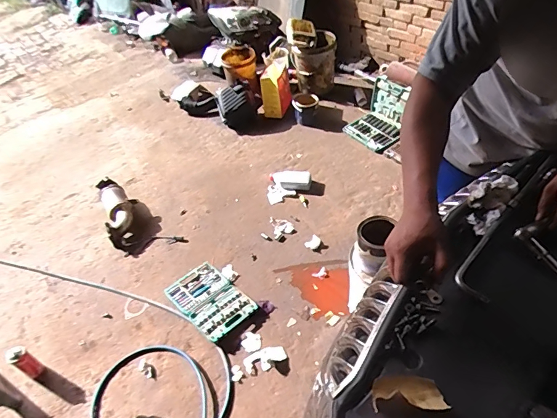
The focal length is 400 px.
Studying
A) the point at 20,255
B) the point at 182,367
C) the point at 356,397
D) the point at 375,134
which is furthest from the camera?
the point at 375,134

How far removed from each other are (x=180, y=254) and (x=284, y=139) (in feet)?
3.35

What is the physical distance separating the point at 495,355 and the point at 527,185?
1.330 feet

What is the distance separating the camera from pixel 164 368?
1.58m

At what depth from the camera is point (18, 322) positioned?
1789 millimetres

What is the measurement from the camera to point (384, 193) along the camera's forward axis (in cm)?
213.2

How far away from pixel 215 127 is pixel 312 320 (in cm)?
153.3

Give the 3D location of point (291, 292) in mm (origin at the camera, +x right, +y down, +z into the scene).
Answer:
(56, 371, 1774)

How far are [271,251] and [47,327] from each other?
3.452 ft

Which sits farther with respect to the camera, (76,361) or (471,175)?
(76,361)

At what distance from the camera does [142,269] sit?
1935mm

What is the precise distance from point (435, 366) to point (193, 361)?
1198 millimetres

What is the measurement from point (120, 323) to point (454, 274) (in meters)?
1.49

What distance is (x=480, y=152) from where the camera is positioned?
100.9 cm

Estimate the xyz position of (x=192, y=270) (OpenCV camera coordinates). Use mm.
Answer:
(-405, 292, 1882)

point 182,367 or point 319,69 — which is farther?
point 319,69

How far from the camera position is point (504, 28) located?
734 mm

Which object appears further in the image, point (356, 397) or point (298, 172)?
point (298, 172)

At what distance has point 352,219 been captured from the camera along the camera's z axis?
2.07 m

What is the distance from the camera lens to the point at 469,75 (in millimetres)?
738

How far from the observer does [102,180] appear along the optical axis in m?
2.29

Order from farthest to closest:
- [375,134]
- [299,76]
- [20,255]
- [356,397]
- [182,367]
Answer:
[299,76], [375,134], [20,255], [182,367], [356,397]

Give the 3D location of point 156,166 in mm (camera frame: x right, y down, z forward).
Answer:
(-764, -265, 2506)
